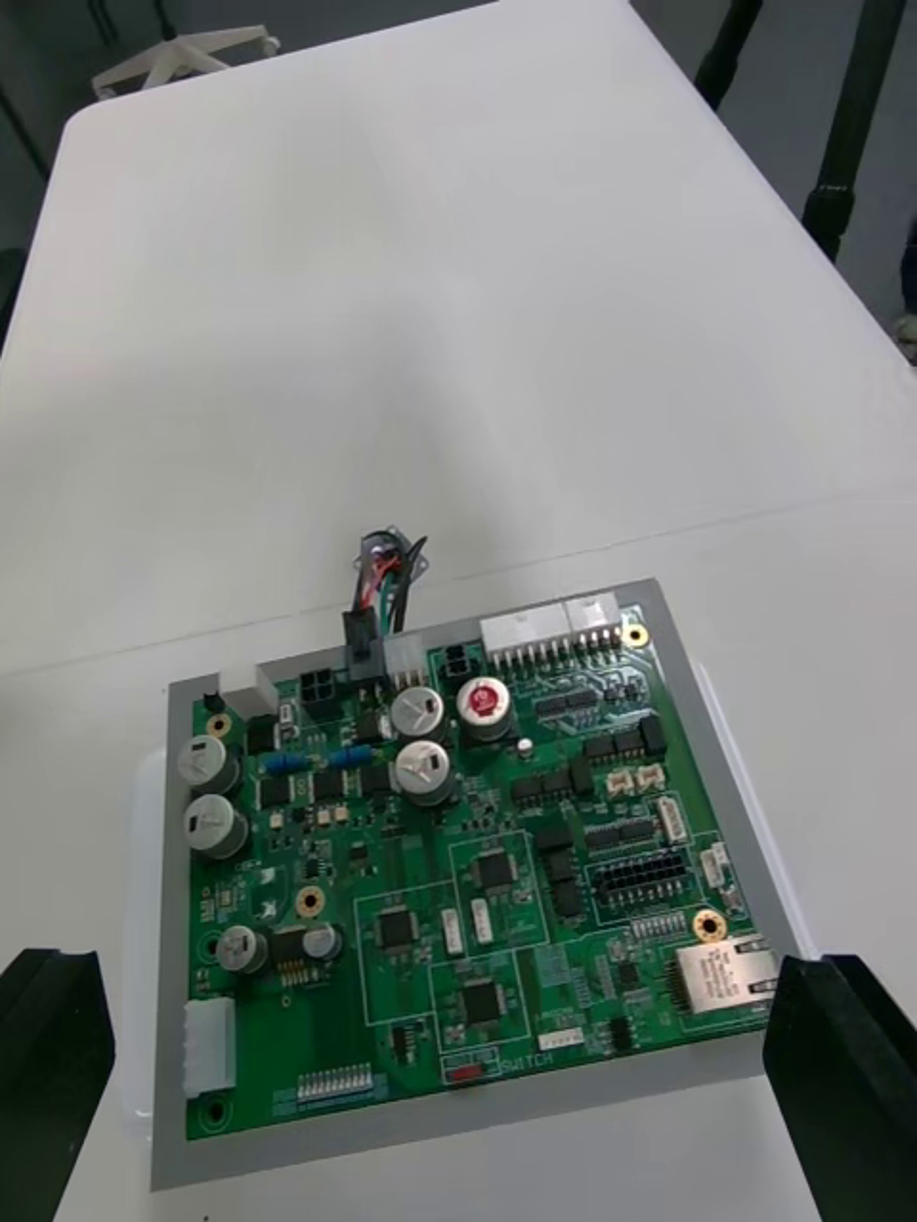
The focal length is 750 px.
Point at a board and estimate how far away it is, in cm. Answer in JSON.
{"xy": [587, 892], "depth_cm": 23.2}
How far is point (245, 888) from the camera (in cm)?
24.9
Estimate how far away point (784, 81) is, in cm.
226.7
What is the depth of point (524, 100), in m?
0.814
